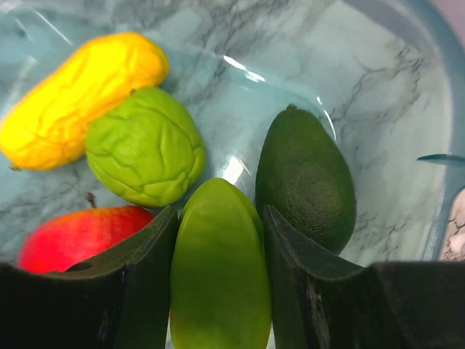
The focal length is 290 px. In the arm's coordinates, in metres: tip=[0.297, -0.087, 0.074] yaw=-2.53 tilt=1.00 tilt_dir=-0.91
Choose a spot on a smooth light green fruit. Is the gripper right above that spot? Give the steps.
Smooth light green fruit: at (218, 269)
Where the gripper would land: (222, 213)
Offset right in the picture ≈ 0.002 m
Offset up in the picture ≈ -0.022 m
Picture right, in the arm's axes = (cos(yaw), sin(yaw)) = (cos(-2.53), sin(-2.53)) = (-0.819, -0.574)
Picture up, in the arm's axes = (-sin(yaw), cos(yaw)) = (0.574, -0.819)
Move = offset right × picture right + offset up × picture up = 0.002 × (-0.819, -0.574) + (-0.022) × (0.574, -0.819) = (-0.014, 0.017) m
New position = tip + move = (0.297, -0.087) + (-0.014, 0.017) = (0.283, -0.070) m
Distance to move = √((-0.014)² + 0.017²) = 0.022 m
Lined up (within 0.02 m)? 0.022 ≥ 0.02, so no
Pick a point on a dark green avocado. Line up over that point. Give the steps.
Dark green avocado: at (305, 174)
Where the gripper would land: (222, 213)
Offset right in the picture ≈ 0.045 m
Offset up in the picture ≈ 0.021 m
Picture right, in the arm's axes = (cos(yaw), sin(yaw)) = (cos(-2.53), sin(-2.53)) = (-0.819, -0.574)
Picture up, in the arm's axes = (-sin(yaw), cos(yaw)) = (0.574, -0.819)
Move = offset right × picture right + offset up × picture up = 0.045 × (-0.819, -0.574) + 0.021 × (0.574, -0.819) = (-0.025, -0.043) m
New position = tip + move = (0.297, -0.087) + (-0.025, -0.043) = (0.272, -0.130) m
Distance to move = √((-0.025)² + (-0.043)²) = 0.050 m
Lined up before moving (within 0.02 m)? 0.050 ≥ 0.02, so no
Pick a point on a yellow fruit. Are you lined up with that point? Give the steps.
Yellow fruit: at (80, 94)
Where the gripper would land: (222, 213)
Offset right in the picture ≈ -0.085 m
Offset up in the picture ≈ 0.070 m
Picture right, in the arm's axes = (cos(yaw), sin(yaw)) = (cos(-2.53), sin(-2.53)) = (-0.819, -0.574)
Picture up, in the arm's axes = (-sin(yaw), cos(yaw)) = (0.574, -0.819)
Move = offset right × picture right + offset up × picture up = -0.085 × (-0.819, -0.574) + 0.070 × (0.574, -0.819) = (0.110, -0.009) m
New position = tip + move = (0.297, -0.087) + (0.110, -0.009) = (0.407, -0.096) m
Distance to move = √(0.110² + (-0.009)²) = 0.110 m
Lined up (within 0.02 m)? 0.110 ≥ 0.02, so no
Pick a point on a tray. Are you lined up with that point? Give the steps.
Tray: at (407, 109)
Where the gripper would land: (222, 213)
Offset right in the picture ≈ 0.132 m
Offset up in the picture ≈ 0.076 m
Picture right, in the arm's axes = (cos(yaw), sin(yaw)) = (cos(-2.53), sin(-2.53)) = (-0.819, -0.574)
Picture up, in the arm's axes = (-sin(yaw), cos(yaw)) = (0.574, -0.819)
Move = offset right × picture right + offset up × picture up = 0.132 × (-0.819, -0.574) + 0.076 × (0.574, -0.819) = (-0.064, -0.138) m
New position = tip + move = (0.297, -0.087) + (-0.064, -0.138) = (0.233, -0.225) m
Distance to move = √((-0.064)² + (-0.138)²) = 0.152 m
Lined up (within 0.02 m)? 0.152 ≥ 0.02, so no
